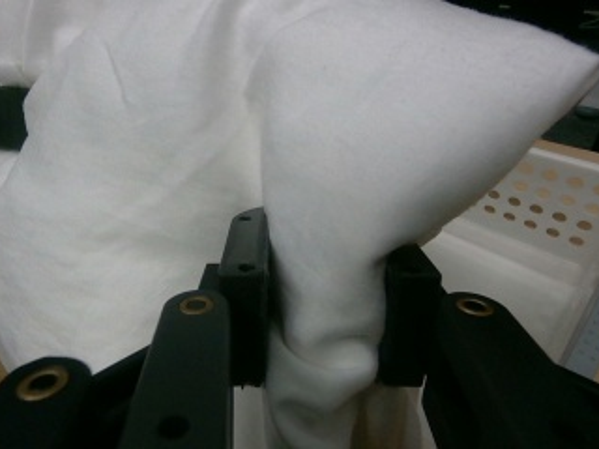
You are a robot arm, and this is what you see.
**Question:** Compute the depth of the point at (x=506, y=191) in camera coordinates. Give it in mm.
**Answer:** 317

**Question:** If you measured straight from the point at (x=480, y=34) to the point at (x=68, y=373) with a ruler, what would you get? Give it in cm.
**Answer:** 9

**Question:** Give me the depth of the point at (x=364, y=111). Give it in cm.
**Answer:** 9

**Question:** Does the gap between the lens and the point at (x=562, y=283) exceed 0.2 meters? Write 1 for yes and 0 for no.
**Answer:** 1

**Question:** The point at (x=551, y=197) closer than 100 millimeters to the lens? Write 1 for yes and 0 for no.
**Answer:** 0

